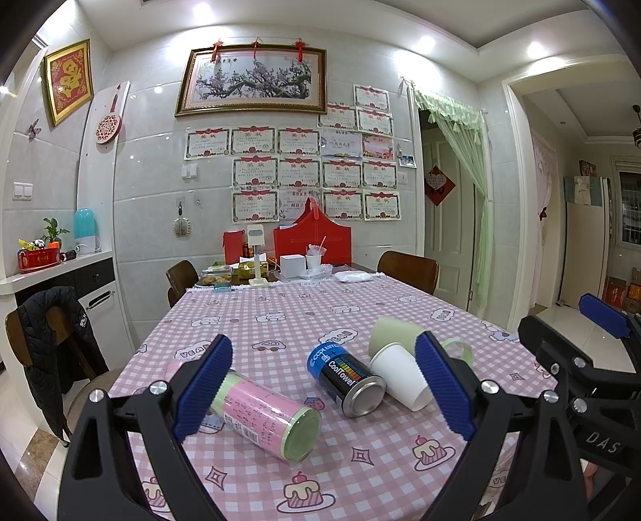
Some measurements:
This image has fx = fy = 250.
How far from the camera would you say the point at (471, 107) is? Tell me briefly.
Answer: Estimated at 1.65 m.
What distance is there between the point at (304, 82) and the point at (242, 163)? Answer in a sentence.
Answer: I'd say 0.70 m.
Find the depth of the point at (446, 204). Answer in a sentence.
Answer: I'd say 2.24 m.
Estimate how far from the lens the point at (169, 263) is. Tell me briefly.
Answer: Estimated at 1.29 m.
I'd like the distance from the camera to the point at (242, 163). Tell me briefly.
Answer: Roughly 1.31 m from the viewpoint.
